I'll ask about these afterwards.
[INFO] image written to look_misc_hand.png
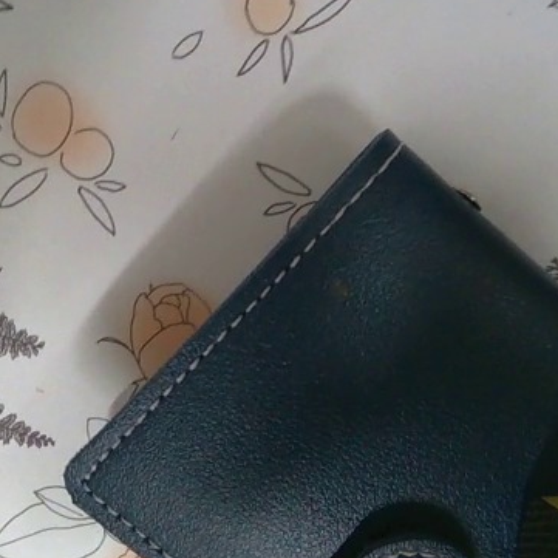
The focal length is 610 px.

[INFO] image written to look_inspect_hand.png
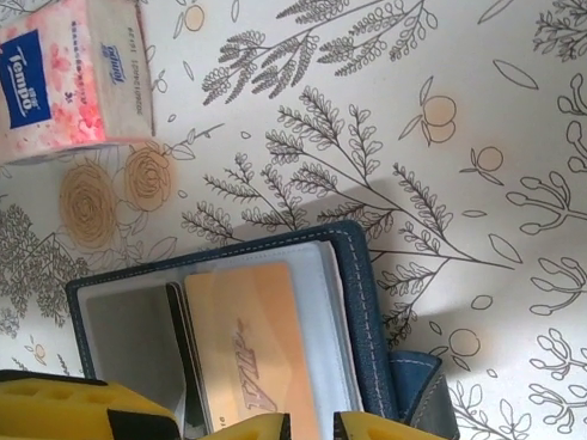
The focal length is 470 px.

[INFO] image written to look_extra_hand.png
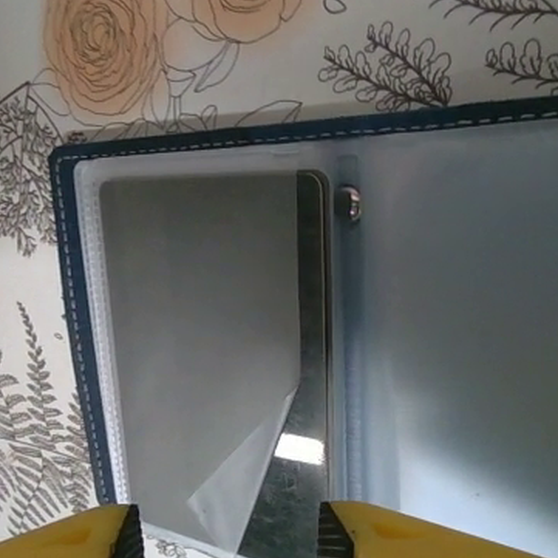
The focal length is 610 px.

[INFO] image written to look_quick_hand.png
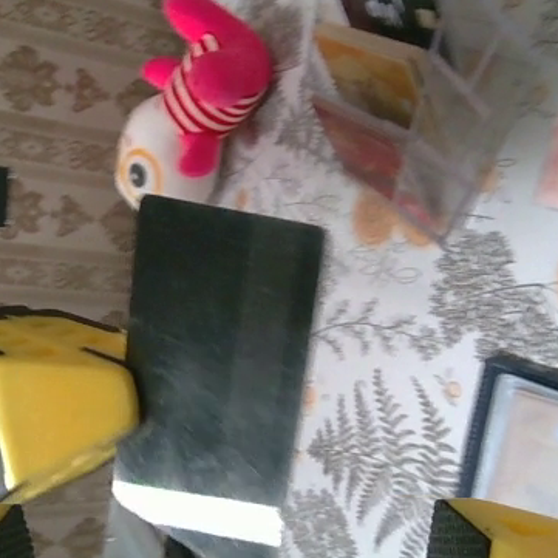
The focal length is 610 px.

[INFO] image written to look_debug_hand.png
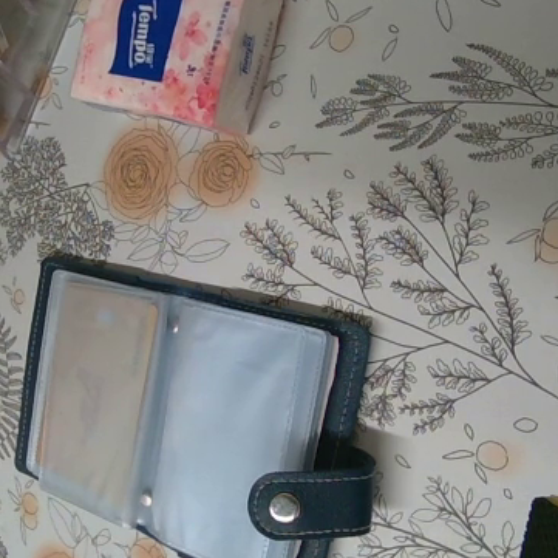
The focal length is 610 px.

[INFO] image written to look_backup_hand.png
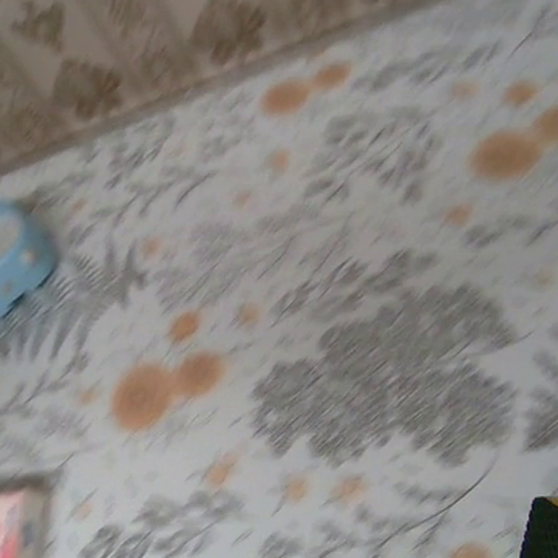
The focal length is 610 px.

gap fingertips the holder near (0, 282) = 39.3 centimetres.
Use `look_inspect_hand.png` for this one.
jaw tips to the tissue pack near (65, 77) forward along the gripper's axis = 11.1 centimetres.
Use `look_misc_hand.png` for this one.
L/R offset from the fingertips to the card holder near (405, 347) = 2.5 centimetres to the right.
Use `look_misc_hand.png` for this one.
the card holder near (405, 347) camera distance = 8.8 centimetres.
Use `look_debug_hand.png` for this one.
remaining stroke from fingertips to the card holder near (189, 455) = 11.3 centimetres.
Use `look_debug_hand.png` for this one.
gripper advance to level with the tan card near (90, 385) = 14.7 centimetres.
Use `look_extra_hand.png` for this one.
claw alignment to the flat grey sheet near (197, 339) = 0.7 centimetres to the left and 0.8 centimetres up.
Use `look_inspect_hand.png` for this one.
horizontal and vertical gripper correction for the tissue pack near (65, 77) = 8.8 centimetres to the left and 5.9 centimetres up.
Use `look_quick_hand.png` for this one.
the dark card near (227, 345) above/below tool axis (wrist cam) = 0.4 centimetres up.
